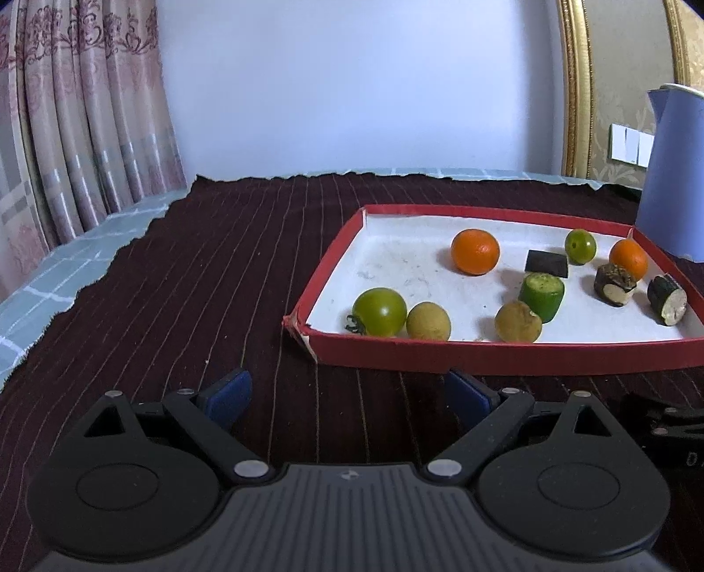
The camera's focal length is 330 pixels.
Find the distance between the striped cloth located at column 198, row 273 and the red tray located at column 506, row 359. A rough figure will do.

12 inches

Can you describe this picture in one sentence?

A dark gripper with blue pads faces a shallow white tray with a red rim, which holds oranges, green tomatoes, small brownish round items and pieces of dark green vegetable, with a blue jug standing at the right.

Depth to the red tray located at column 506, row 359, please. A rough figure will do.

6 inches

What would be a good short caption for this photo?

A robot gripper in front of a tray of fruit and vegetables.

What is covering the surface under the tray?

A dark brown cloth with thin pale stripes

